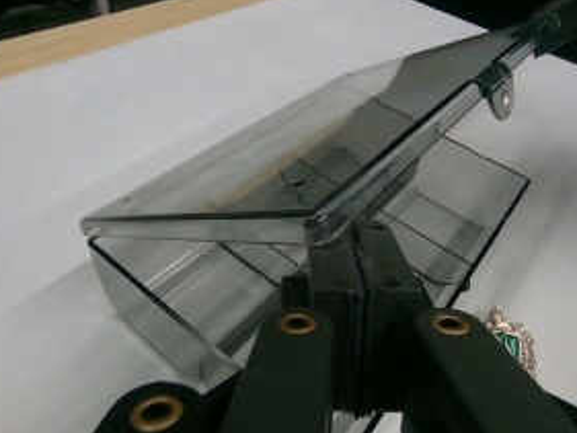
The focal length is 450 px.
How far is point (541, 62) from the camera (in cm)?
46.8
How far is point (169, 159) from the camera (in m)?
0.278
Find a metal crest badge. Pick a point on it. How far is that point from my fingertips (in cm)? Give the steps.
Where the fingertips would meet: pixel (344, 253), depth ≈ 11.4 cm
Metal crest badge: pixel (516, 339), depth ≈ 20.5 cm
Forward = object depth − fingertip depth = 20.5 − 11.4 = 9.1 cm
Right of the fingertips ≈ 8.7 cm
Down from the fingertips ≈ 4.6 cm
Distance = √(forward² + right² + down²) = √(9.1² + 8.7² + 4.6²) = 13.4 cm
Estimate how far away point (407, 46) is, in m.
0.448
